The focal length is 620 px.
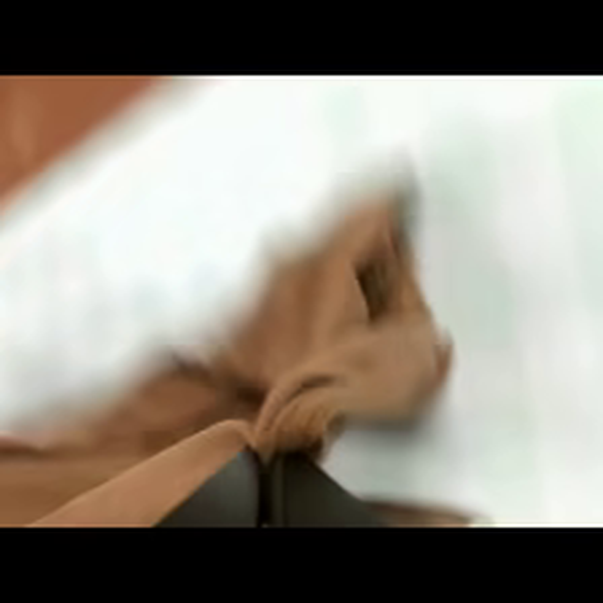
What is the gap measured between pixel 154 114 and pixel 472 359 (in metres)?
0.352

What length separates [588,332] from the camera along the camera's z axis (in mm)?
343

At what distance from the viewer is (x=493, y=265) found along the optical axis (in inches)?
14.70

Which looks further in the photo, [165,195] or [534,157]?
[165,195]

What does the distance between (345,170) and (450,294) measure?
0.116 meters

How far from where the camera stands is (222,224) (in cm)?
48.8

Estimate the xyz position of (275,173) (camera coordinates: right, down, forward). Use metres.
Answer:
(0.011, -0.122, 0.465)

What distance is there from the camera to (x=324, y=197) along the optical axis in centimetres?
43.9

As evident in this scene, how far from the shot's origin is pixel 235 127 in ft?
1.618

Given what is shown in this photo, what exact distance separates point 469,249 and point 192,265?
0.715 ft

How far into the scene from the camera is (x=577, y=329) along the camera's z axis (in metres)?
0.346

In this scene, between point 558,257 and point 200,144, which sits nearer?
point 558,257

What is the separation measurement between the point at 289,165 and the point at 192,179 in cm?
9.5

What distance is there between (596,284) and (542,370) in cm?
5.5

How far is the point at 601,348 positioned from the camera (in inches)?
13.37

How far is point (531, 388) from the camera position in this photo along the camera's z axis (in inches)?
14.15

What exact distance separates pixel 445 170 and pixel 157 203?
0.250 meters

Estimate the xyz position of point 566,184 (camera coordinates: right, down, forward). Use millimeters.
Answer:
(171, -85, 348)

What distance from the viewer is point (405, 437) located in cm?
39.8

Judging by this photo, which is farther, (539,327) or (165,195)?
(165,195)

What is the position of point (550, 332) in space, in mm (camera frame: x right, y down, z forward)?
(165, -1, 354)
